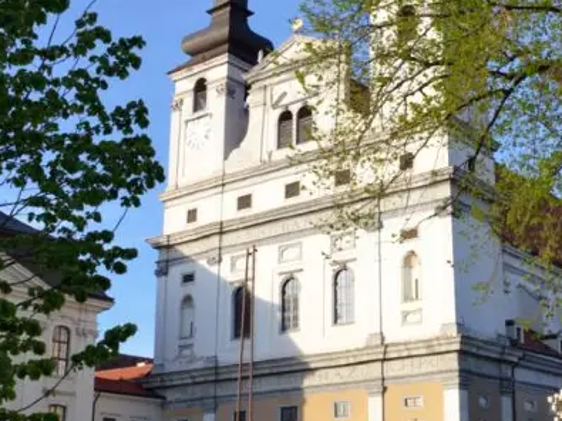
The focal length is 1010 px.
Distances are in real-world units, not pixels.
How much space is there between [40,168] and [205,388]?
41.0 m

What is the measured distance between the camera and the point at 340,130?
50.3ft

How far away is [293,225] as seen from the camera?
49279 millimetres

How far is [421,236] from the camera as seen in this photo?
44801 mm

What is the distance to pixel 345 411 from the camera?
45812 millimetres

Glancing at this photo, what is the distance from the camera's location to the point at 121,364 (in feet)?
249

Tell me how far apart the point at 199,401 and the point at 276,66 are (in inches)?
681

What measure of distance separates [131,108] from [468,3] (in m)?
4.66

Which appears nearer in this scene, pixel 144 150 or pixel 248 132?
pixel 144 150

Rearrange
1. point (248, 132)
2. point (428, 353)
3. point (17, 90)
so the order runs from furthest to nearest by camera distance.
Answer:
point (248, 132) > point (428, 353) > point (17, 90)

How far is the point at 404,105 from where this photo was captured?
15085 mm

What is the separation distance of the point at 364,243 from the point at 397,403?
7555 millimetres

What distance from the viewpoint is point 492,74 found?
45.4 feet

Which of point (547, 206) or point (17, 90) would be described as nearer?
point (17, 90)

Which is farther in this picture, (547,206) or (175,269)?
(175,269)

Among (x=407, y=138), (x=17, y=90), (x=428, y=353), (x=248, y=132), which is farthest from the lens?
(x=248, y=132)

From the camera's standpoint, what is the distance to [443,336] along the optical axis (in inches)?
1675

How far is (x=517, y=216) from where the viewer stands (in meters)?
14.6

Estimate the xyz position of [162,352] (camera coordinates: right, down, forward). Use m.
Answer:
(-6.13, 7.46, 54.64)

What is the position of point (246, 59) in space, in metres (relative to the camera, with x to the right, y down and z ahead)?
(-1.81, -8.24, 55.48)

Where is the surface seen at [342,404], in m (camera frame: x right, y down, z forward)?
(2.79, 8.82, 45.98)

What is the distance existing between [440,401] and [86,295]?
107 ft

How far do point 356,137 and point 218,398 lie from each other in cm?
3732
